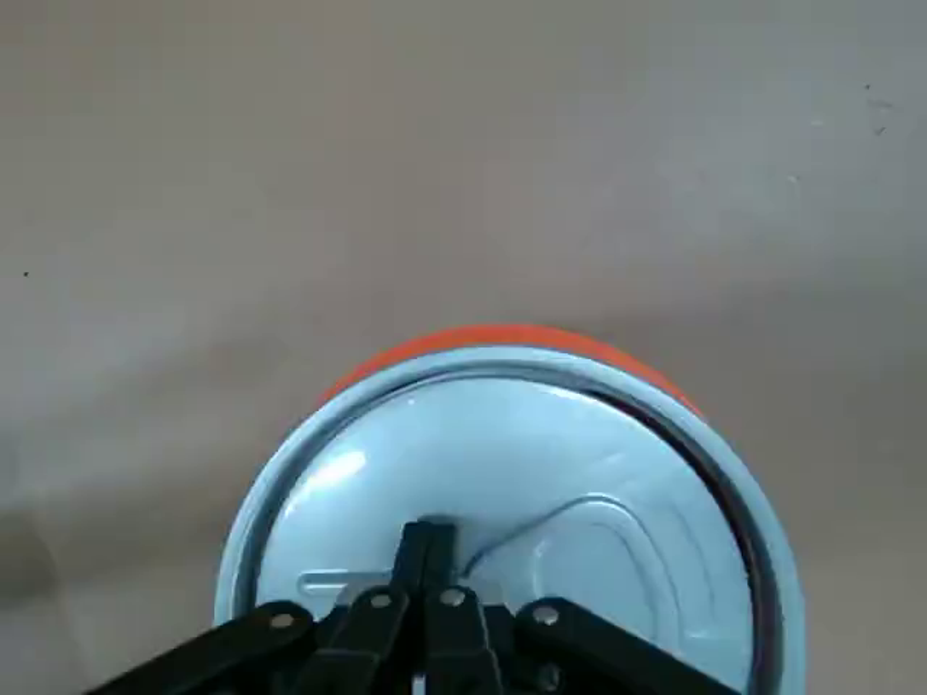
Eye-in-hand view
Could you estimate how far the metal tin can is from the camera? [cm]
Around 15.4 cm.
